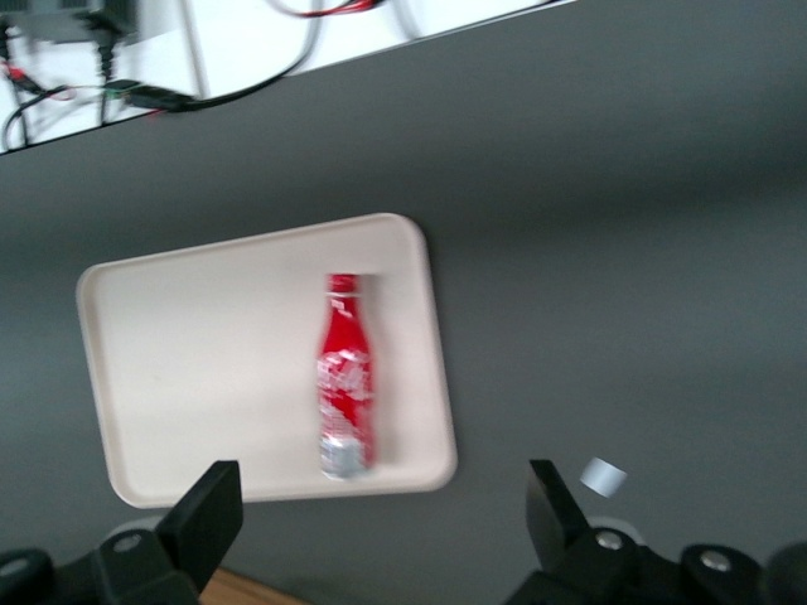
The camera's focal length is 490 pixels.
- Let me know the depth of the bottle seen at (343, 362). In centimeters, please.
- The bottle seen at (343, 362) appears at a camera distance of 46.1 cm.
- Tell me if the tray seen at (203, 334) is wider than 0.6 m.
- no
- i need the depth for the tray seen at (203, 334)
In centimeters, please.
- Seen from the camera, the tray seen at (203, 334) lies at a depth of 51.2 cm.
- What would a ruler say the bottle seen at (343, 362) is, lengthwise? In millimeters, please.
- The longest side of the bottle seen at (343, 362) is approximately 201 mm.
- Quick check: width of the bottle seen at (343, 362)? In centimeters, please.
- Width-wise, the bottle seen at (343, 362) comes in at 5.1 cm.
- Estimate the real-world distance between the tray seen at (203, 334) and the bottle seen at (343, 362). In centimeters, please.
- The segment joining the tray seen at (203, 334) and the bottle seen at (343, 362) has a length of 16.5 cm.
